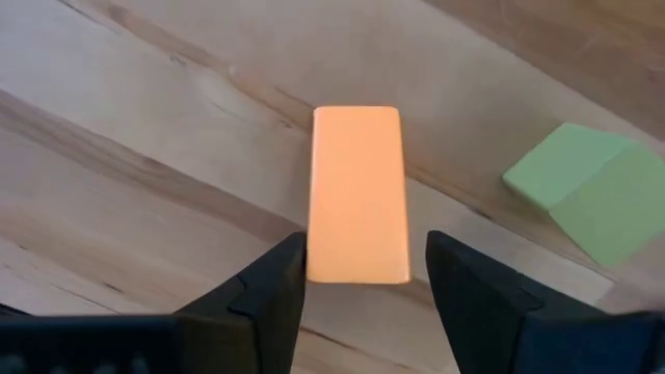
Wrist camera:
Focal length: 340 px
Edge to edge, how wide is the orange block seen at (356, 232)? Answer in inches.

Roughly 1.0 inches.

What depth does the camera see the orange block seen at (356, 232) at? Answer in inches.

3.6 inches.

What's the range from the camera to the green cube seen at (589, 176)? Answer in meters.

It's 0.092 meters away.

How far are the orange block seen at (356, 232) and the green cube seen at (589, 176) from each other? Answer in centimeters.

approx 6.6 centimeters

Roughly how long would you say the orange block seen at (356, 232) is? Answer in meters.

Approximately 0.050 meters.

